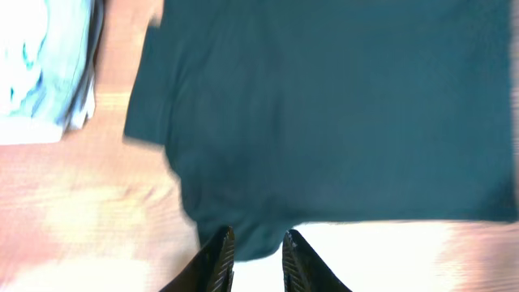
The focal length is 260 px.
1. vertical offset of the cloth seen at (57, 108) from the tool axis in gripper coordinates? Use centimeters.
3.7 centimeters down.
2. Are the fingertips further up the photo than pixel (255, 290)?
Yes.
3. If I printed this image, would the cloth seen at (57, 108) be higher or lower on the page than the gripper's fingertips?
Higher.
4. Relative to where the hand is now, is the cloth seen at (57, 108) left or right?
Left.
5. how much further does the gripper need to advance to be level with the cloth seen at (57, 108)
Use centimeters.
27.1 centimeters.
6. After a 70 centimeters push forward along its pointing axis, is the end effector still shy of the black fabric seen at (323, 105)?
No.
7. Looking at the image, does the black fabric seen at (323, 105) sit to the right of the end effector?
Yes.
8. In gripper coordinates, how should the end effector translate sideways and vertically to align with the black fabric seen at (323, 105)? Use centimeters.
9.6 centimeters right and 5.0 centimeters down.
